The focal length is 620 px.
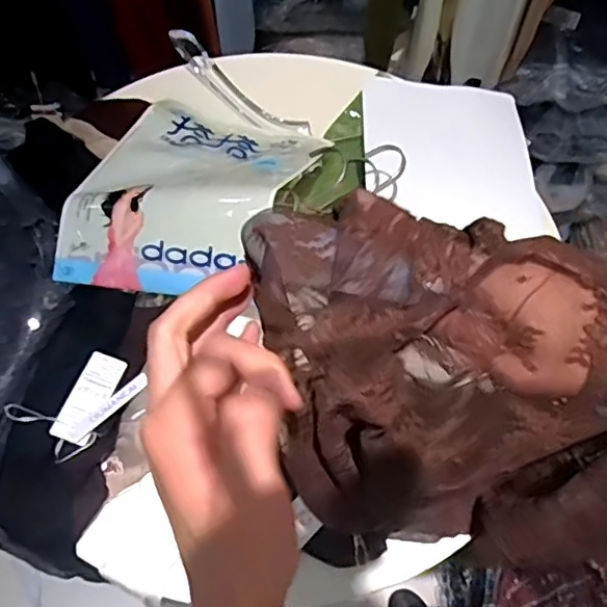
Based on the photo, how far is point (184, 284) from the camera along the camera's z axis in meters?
0.616

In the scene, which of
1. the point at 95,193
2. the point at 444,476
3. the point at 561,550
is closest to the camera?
the point at 444,476

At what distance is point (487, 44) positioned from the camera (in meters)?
1.045

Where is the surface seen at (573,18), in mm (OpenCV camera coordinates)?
(508, -537, 1166)

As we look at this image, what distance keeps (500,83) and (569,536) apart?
891 millimetres

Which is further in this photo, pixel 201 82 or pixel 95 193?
pixel 201 82

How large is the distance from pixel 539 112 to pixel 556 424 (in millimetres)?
1086

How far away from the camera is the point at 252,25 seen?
1038 millimetres

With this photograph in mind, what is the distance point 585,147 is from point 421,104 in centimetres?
65.3

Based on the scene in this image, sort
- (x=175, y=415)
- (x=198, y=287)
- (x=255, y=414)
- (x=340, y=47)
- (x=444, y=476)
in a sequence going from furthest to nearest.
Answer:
(x=340, y=47) > (x=444, y=476) > (x=198, y=287) > (x=175, y=415) > (x=255, y=414)

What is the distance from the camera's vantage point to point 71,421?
58.6 centimetres

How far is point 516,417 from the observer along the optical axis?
31.3 cm

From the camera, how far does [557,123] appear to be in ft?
4.092

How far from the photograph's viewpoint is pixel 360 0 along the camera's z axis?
1.080 meters

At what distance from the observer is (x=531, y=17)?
1.007m

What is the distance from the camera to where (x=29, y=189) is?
0.720 meters

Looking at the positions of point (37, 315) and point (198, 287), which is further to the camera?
point (37, 315)

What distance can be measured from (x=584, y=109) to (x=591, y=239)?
1.629 ft

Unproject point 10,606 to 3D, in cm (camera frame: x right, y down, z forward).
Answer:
(-96.4, 99.8, 204.1)

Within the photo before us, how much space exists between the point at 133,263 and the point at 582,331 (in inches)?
17.76

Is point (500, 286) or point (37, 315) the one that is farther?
point (37, 315)

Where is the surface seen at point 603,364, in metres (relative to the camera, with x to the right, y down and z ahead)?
(0.140, 0.028, 0.290)

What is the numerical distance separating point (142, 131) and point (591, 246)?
1.298 m
